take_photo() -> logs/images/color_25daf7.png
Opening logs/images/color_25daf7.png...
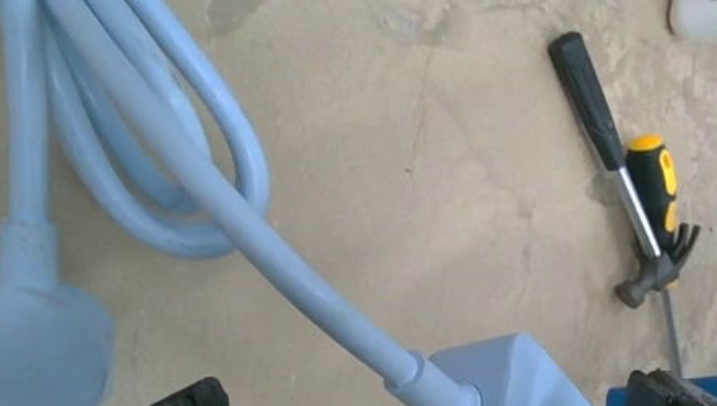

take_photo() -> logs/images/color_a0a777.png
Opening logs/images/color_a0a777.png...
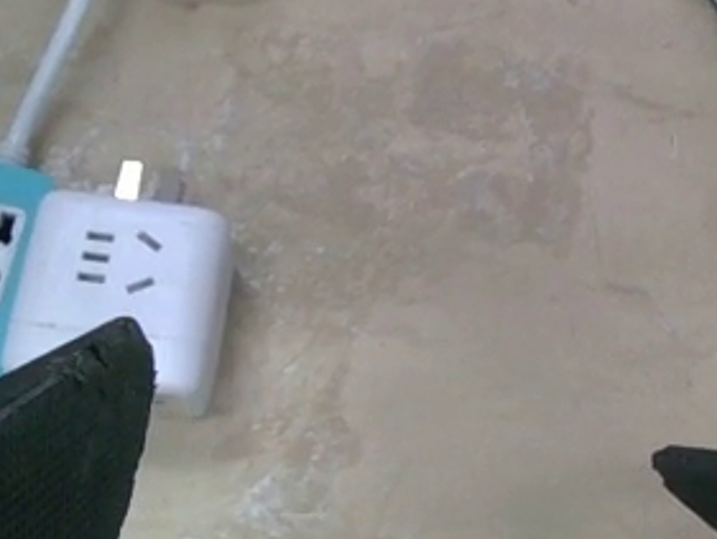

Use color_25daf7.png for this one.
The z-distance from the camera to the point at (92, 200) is 22.1 centimeters.
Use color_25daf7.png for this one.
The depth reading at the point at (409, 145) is 30.4 centimeters.
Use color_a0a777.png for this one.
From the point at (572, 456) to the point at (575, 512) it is 1.9 centimeters.
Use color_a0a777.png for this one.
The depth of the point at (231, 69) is 42.4 centimeters.
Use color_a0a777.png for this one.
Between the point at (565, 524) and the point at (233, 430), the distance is 11.8 centimeters.
